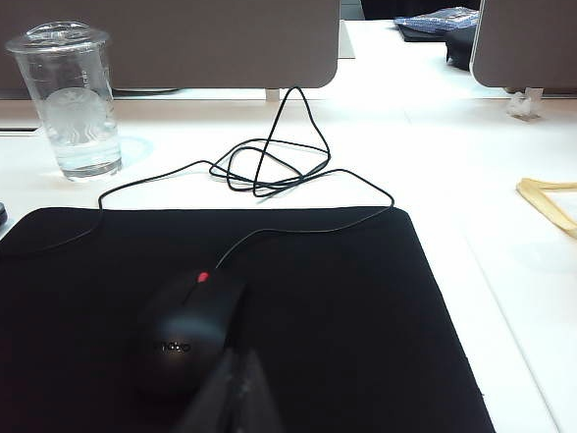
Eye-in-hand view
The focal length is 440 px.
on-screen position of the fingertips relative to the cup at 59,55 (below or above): below
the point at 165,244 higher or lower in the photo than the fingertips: higher
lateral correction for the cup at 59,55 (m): 0.207 to the left
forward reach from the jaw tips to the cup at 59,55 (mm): 356
